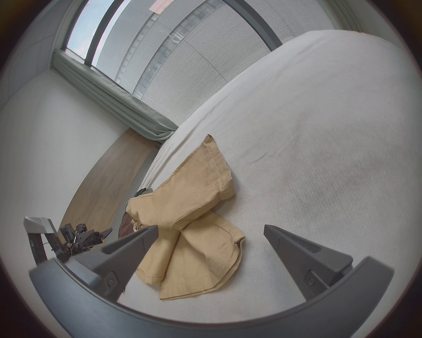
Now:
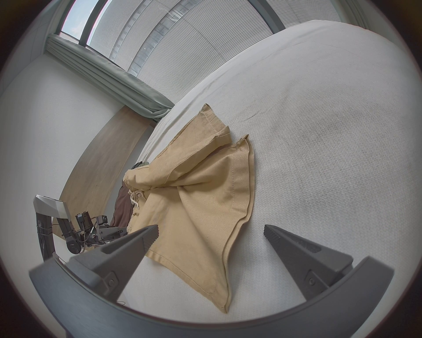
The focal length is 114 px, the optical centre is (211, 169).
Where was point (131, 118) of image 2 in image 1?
[136, 140]
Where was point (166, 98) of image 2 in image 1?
[169, 120]
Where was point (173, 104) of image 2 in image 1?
[176, 127]
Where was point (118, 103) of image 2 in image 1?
[123, 124]
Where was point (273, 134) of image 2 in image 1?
[284, 187]
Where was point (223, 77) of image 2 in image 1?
[225, 102]
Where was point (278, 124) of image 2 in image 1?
[289, 174]
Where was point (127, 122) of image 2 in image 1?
[132, 144]
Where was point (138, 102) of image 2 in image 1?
[143, 124]
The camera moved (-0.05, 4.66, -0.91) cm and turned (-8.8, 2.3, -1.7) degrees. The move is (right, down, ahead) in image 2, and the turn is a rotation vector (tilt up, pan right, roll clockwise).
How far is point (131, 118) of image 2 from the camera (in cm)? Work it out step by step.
Same point in image 1: (136, 140)
Lens distortion: too large to triangulate
Depth by eye ≈ 106.0 cm
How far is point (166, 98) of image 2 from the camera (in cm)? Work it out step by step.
Same point in image 1: (169, 120)
Lens distortion: too large to triangulate
Depth by eye ≈ 110.4 cm
